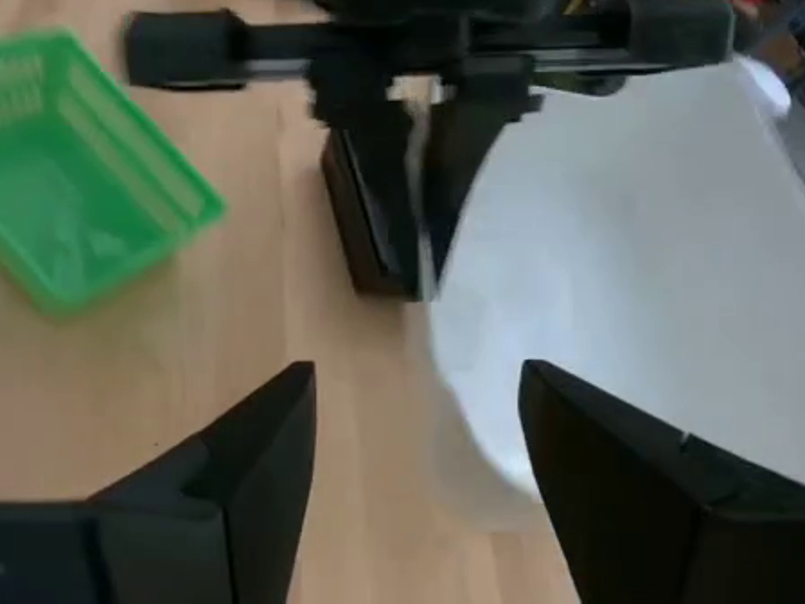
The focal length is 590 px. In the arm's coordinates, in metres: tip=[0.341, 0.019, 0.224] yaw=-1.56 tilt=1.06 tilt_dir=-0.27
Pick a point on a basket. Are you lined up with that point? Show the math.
Basket: at (61, 175)
Going straight down, the gripper lands at: (167, 580)
Error right in the picture ≈ -0.106 m
Error up in the picture ≈ 0.208 m
Picture right, in the arm's axes = (cos(yaw), sin(yaw)) = (cos(-1.56), sin(-1.56)) = (0.011, -1.000)
Picture up, in the arm's axes = (-sin(yaw), cos(yaw)) = (1.000, 0.011)
Move = error right × picture right + error up × picture up = -0.106 × (0.011, -1.000) + 0.208 × (1.000, 0.011) = (0.207, 0.108) m
Goal = tip + move = (0.341, 0.019) + (0.207, 0.108) = (0.548, 0.127) m
Distance to move = √(0.207² + 0.108²) = 0.233 m
Lined up (within 0.02 m)? 0.233 ≥ 0.02, so no
